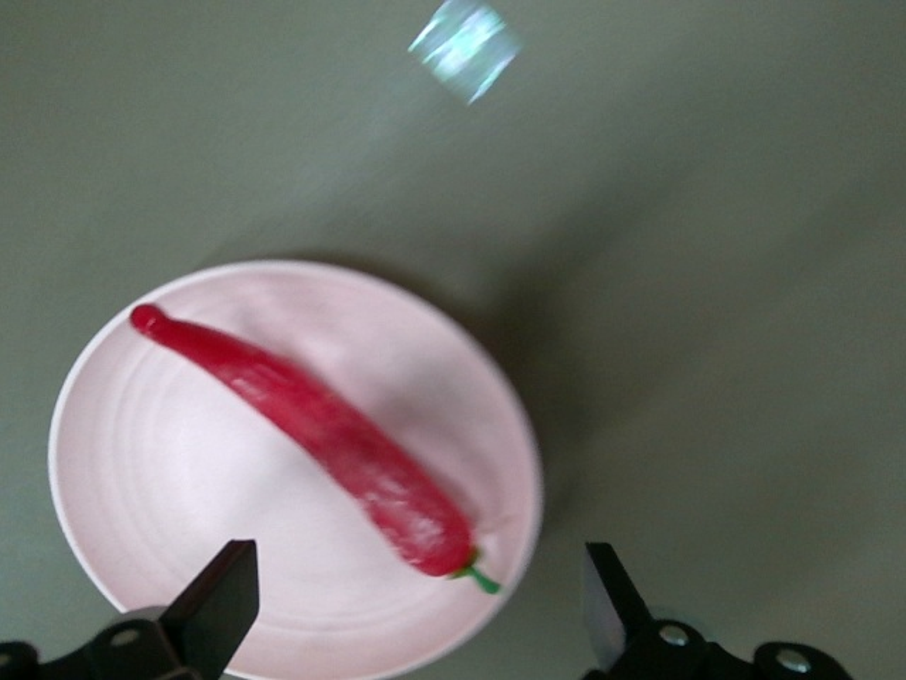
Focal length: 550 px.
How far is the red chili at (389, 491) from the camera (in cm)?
23.0
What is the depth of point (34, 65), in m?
0.201
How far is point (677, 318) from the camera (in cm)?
22.8
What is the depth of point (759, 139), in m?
0.207
